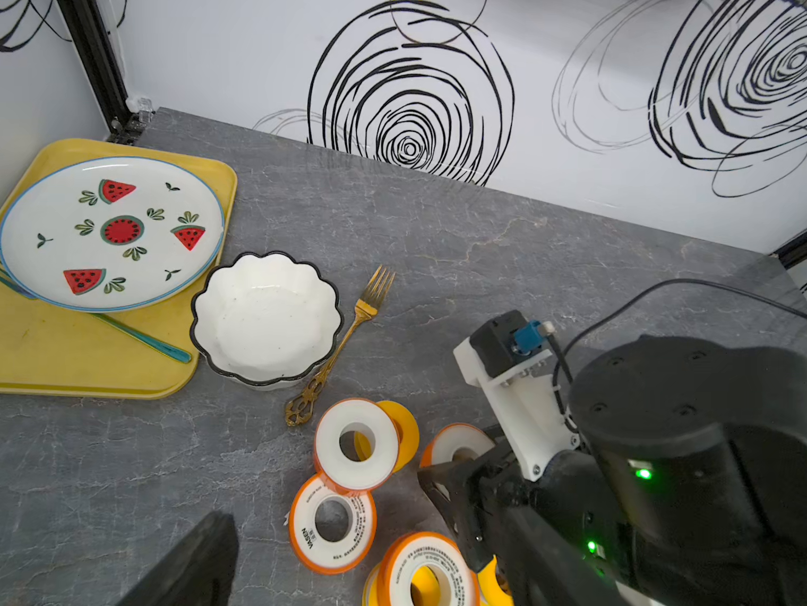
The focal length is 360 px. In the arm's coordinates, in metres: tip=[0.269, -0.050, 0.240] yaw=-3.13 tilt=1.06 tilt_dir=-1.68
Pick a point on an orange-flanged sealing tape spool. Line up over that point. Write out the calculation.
Orange-flanged sealing tape spool: at (327, 556)
Where the gripper would land: (307, 553)
Error right in the image ≈ 0.015 m
Error up in the image ≈ -0.002 m
Image right, in the arm's axes = (cos(yaw), sin(yaw)) = (cos(-3.13), sin(-3.13)) = (-1.000, -0.012)
Image up, in the arm's axes = (-sin(yaw), cos(yaw)) = (0.012, -1.000)
Move = error right · image right + error up · image up = 0.015 · (-1.000, -0.012) + (-0.002) · (0.012, -1.000) = (-0.015, 0.002) m
Target = tip + move = (0.269, -0.050) + (-0.015, 0.002) = (0.254, -0.048) m
Length of the move = √((-0.015)² + 0.002²) = 0.015 m
Lined up before moving (within 0.02 m)? 0.015 < 0.02, so yes
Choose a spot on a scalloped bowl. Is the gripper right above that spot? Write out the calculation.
Scalloped bowl: at (267, 324)
Where the gripper would land: (307, 553)
Error right in the image ≈ -0.059 m
Error up in the image ≈ 0.192 m
Image right, in the arm's axes = (cos(yaw), sin(yaw)) = (cos(-3.13), sin(-3.13)) = (-1.000, -0.012)
Image up, in the arm's axes = (-sin(yaw), cos(yaw)) = (0.012, -1.000)
Move = error right · image right + error up · image up = -0.059 · (-1.000, -0.012) + 0.192 · (0.012, -1.000) = (0.061, -0.191) m
Target = tip + move = (0.269, -0.050) + (0.061, -0.191) = (0.330, -0.241) m
Length of the move = √(0.061² + (-0.191)²) = 0.201 m
Lined up (within 0.02 m)? 0.201 ≥ 0.02, so no
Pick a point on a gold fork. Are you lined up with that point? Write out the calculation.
Gold fork: at (299, 408)
Where the gripper would land: (307, 553)
Error right in the image ≈ -0.018 m
Error up in the image ≈ 0.112 m
Image right, in the arm's axes = (cos(yaw), sin(yaw)) = (cos(-3.13), sin(-3.13)) = (-1.000, -0.012)
Image up, in the arm's axes = (-sin(yaw), cos(yaw)) = (0.012, -1.000)
Move = error right · image right + error up · image up = -0.018 · (-1.000, -0.012) + 0.112 · (0.012, -1.000) = (0.019, -0.112) m
Target = tip + move = (0.269, -0.050) + (0.019, -0.112) = (0.288, -0.162) m
Length of the move = √(0.019² + (-0.112)²) = 0.114 m
Lined up (within 0.02 m)? 0.114 ≥ 0.02, so no
